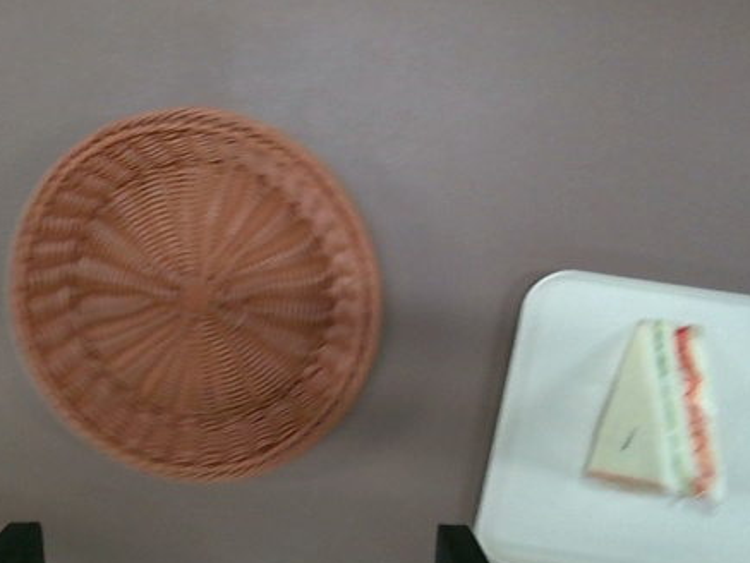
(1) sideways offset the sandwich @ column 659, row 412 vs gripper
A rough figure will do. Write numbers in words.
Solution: twenty-nine centimetres to the right
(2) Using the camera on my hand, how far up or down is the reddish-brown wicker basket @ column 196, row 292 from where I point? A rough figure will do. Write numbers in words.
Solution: one centimetre up
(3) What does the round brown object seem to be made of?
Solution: woven wicker or a similar material
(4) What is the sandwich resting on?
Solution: The sandwich is on a white tray.
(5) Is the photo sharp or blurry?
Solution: slightly blurry
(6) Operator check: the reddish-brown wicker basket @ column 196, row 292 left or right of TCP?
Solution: left
